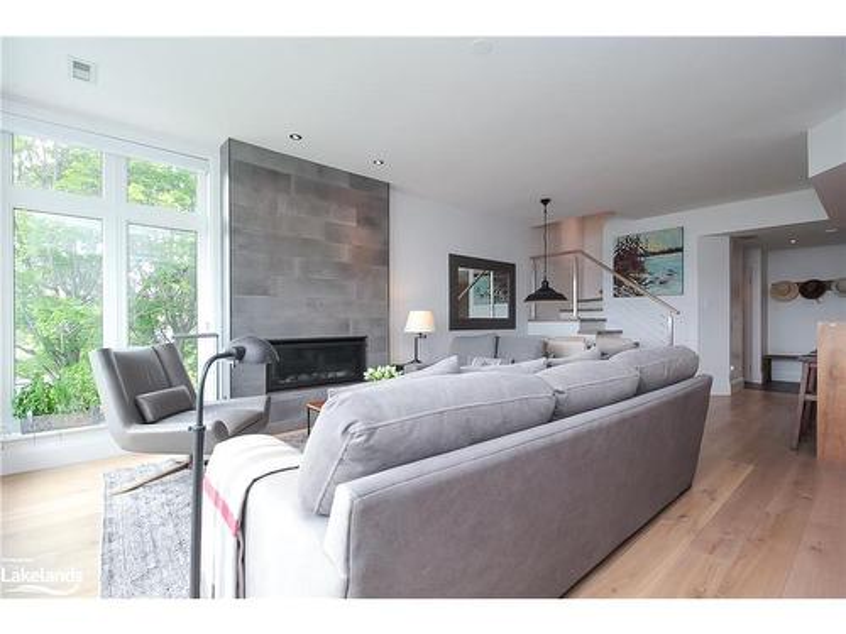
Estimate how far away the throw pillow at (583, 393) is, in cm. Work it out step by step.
Endpoints: (554, 393), (638, 372)
Real span ≈ 33.9 cm
Span in the image = sqrt((638 - 554)^2 + (393 - 372)^2) = 87 px
Focal length ≈ 420 px
Depth = focal length * real span / span in the image = 420 * 33.9 / 87 = 163.7 cm
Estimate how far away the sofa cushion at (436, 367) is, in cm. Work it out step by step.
Endpoints: (402, 375), (460, 365)
Real span ≈ 26.4 cm
Span in the image = sqrt((460 - 402)^2 + (375 - 365)^2) = 59 px
Depth = focal length * real span / span in the image = 420 * 26.4 / 59 = 187.9 cm
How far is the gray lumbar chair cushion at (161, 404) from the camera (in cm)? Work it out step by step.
Endpoints: (138, 411), (191, 396)
Real span ≈ 34.2 cm
Span in the image = sqrt((191 - 138)^2 + (411 - 396)^2) = 55 px
Depth = focal length * real span / span in the image = 420 * 34.2 / 55 = 261.2 cm
